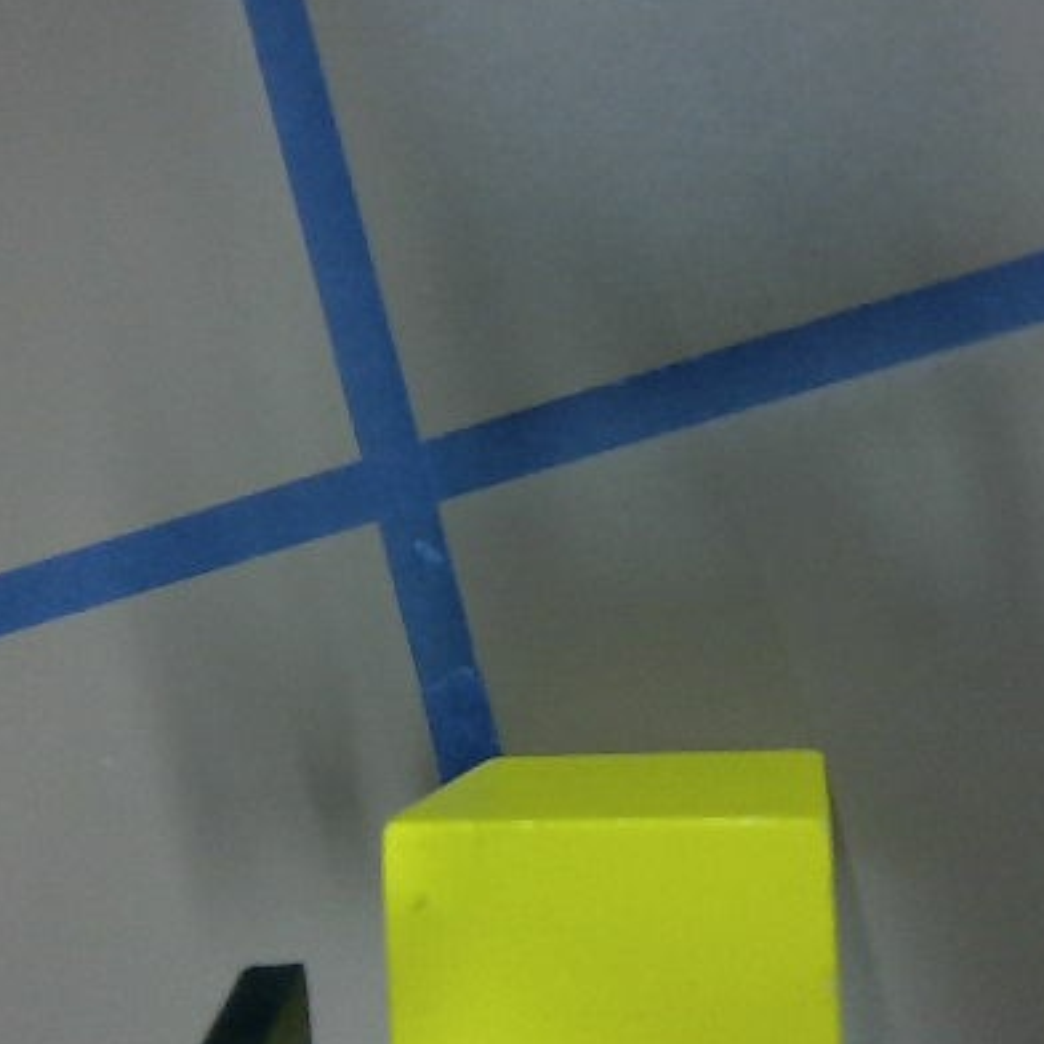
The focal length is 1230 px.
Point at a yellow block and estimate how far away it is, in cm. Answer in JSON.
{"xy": [613, 922], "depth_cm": 13.4}
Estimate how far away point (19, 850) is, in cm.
20.0
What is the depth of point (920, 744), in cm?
17.6
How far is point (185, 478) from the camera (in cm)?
19.7
